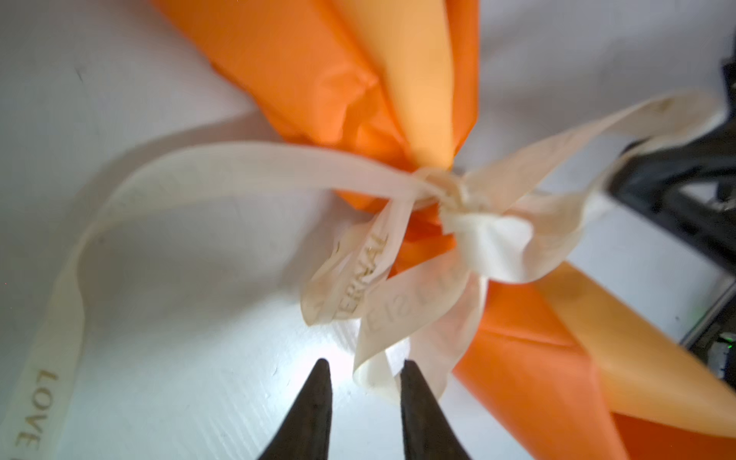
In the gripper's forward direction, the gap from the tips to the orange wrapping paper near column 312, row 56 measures 6.8 cm.
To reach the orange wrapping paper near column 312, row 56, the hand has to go left.
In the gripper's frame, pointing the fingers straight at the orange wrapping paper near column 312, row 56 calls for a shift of 2.1 cm left and 10.1 cm up.
